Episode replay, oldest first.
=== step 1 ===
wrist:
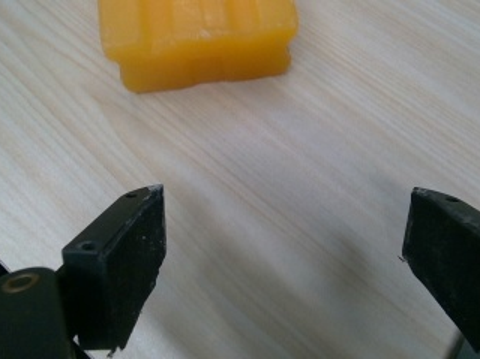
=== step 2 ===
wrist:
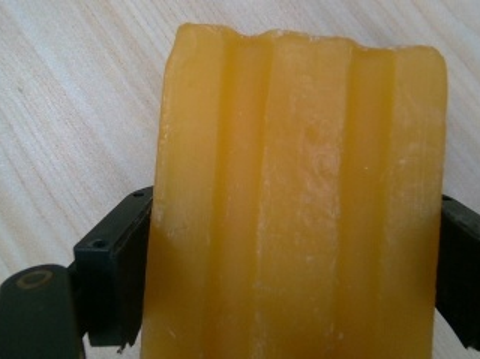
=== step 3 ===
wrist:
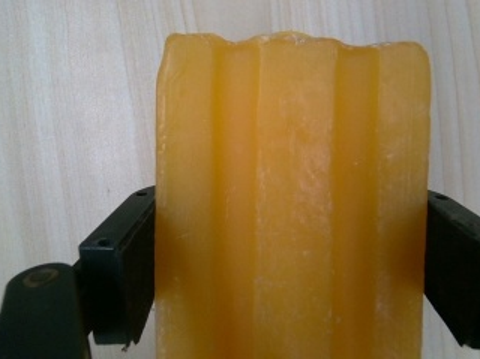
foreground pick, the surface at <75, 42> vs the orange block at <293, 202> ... orange block at <293, 202>
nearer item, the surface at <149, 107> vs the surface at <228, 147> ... surface at <228, 147>
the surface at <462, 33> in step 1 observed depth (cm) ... 14.7
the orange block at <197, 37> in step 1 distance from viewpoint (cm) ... 11.6
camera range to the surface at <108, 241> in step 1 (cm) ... 6.5
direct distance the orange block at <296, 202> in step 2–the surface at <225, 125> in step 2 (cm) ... 2.3
